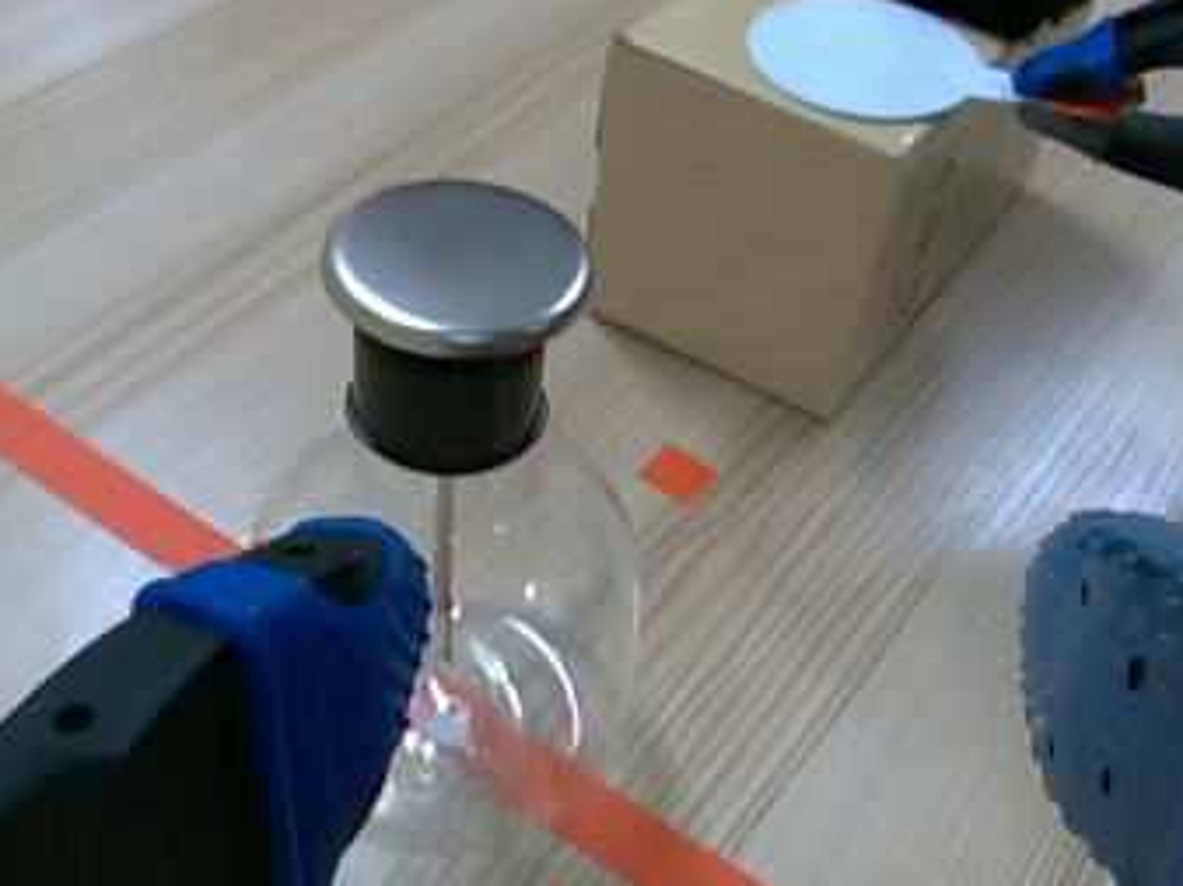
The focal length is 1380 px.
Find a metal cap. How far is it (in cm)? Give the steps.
Location: (446, 267)
Endpoints: (323, 269), (589, 269)
Apparent span = 589 - 323 = 266 px
True span ≈ 4.8 cm
Distance from the camera = focal length × true span / apparent span = 1380 × 4.8 / 266 = 24.9 cm
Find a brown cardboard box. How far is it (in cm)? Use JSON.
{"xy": [771, 239], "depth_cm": 41.9}
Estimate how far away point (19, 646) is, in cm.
37.1
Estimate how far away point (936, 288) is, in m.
0.492
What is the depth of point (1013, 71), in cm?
41.1
